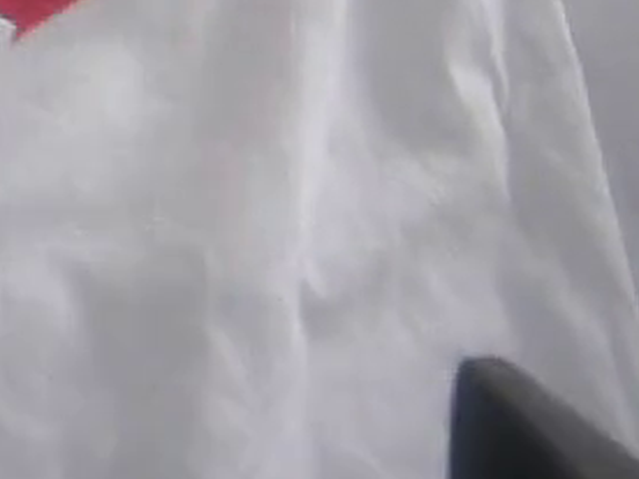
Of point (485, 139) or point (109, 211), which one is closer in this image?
point (109, 211)

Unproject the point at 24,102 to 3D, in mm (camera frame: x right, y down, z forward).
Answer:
(-53, -24, 199)

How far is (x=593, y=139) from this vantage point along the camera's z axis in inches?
12.77

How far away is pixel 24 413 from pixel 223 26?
0.092m

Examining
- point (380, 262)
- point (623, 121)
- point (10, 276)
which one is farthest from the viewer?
point (623, 121)

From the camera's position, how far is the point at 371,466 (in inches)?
9.56

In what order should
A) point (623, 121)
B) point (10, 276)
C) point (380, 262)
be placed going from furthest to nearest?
point (623, 121) > point (380, 262) > point (10, 276)

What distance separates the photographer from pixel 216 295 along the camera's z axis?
8.67 inches

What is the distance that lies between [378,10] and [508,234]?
66 millimetres

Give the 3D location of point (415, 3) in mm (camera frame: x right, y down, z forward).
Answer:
(24, -58, 282)

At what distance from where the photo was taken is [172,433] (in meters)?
0.207

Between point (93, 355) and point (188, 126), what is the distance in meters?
0.051

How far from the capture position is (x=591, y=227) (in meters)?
0.315

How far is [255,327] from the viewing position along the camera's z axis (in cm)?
22.6

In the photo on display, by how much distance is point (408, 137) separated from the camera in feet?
0.894

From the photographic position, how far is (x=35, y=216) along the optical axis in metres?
0.196

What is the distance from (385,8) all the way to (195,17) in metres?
0.060

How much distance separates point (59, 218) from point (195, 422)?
4.6 cm

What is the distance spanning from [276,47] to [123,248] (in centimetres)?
6.3

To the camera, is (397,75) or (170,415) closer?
(170,415)

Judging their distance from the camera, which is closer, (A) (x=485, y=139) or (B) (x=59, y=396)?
(B) (x=59, y=396)

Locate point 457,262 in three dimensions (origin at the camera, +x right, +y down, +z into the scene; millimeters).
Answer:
(33, 5, 276)

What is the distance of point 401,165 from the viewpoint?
0.881 feet
